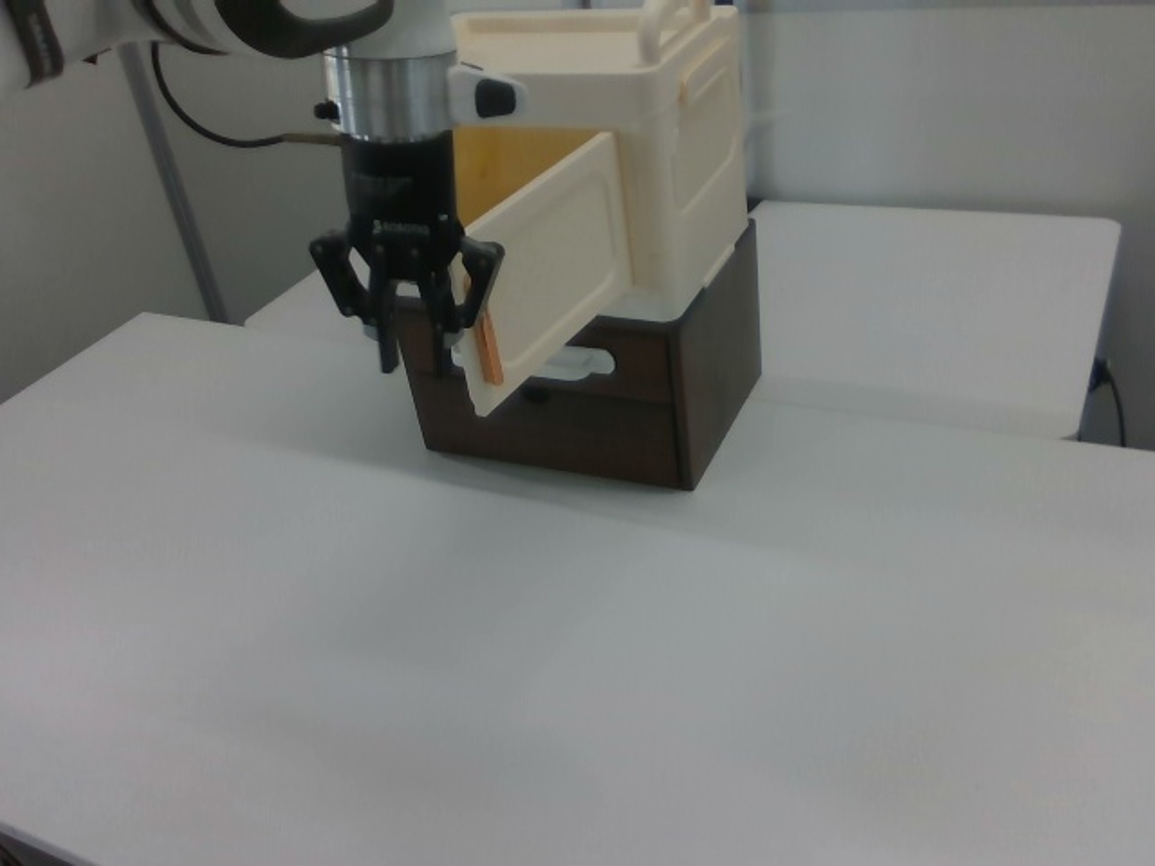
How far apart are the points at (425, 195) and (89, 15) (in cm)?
22.2
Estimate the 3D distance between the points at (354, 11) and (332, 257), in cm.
19.9
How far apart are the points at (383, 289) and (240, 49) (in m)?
0.198
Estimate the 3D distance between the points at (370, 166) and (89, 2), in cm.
18.6
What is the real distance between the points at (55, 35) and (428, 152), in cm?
22.6
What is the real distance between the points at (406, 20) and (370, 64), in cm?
3.4
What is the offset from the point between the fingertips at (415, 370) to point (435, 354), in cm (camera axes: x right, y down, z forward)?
1.8, -1.1, -2.2
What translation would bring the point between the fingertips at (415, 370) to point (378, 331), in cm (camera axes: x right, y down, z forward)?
-2.5, -2.8, -2.0
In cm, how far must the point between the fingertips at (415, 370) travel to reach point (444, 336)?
4.3
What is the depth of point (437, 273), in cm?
77.1
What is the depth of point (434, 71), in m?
0.694
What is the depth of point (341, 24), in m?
0.629
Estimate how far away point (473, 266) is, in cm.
75.9
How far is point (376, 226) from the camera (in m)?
0.763
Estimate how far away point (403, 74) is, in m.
0.684
